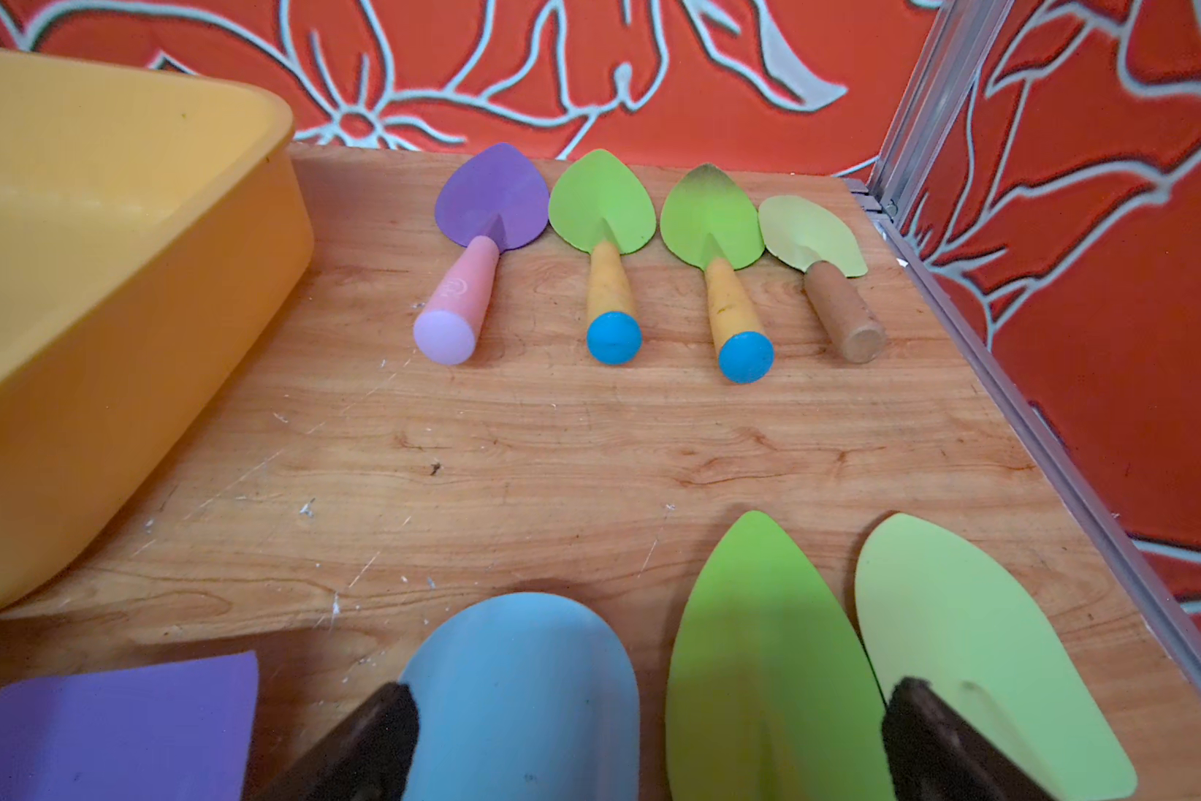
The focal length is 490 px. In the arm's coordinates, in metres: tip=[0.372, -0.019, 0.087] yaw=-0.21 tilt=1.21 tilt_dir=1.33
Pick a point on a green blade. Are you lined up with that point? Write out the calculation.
Green blade: pixel (776, 756)
Where the gripper would land if lowered straight down: (636, 772)
Error right in the picture ≈ 0.043 m
Error up in the picture ≈ 0.007 m
Picture right, in the arm's axes = (cos(yaw), sin(yaw)) = (cos(-0.21), sin(-0.21)) = (0.978, -0.208)
Picture up, in the arm's axes = (-sin(yaw), cos(yaw)) = (0.208, 0.978)
Move = error right × picture right + error up × picture up = 0.043 × (0.978, -0.208) + 0.007 × (0.208, 0.978) = (0.044, -0.002) m
Target = tip + move = (0.372, -0.019) + (0.044, -0.002) = (0.416, -0.021) m
Distance to move = √(0.044² + (-0.002)²) = 0.044 m
Lined up (within 0.02 m)? 0.044 ≥ 0.02, so no
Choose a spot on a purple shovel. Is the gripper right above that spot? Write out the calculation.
Purple shovel: pixel (493, 202)
Where the gripper would land if lowered straight down: (636, 772)
Error right in the picture ≈ -0.107 m
Error up in the picture ≈ 0.298 m
Picture right, in the arm's axes = (cos(yaw), sin(yaw)) = (cos(-0.21), sin(-0.21)) = (0.978, -0.208)
Picture up, in the arm's axes = (-sin(yaw), cos(yaw)) = (0.208, 0.978)
Move = error right × picture right + error up × picture up = -0.107 × (0.978, -0.208) + 0.298 × (0.208, 0.978) = (-0.043, 0.314) m
Target = tip + move = (0.372, -0.019) + (-0.043, 0.314) = (0.329, 0.295) m
Distance to move = √((-0.043)² + 0.314²) = 0.317 m
Lined up (within 0.02 m)? 0.317 ≥ 0.02, so no
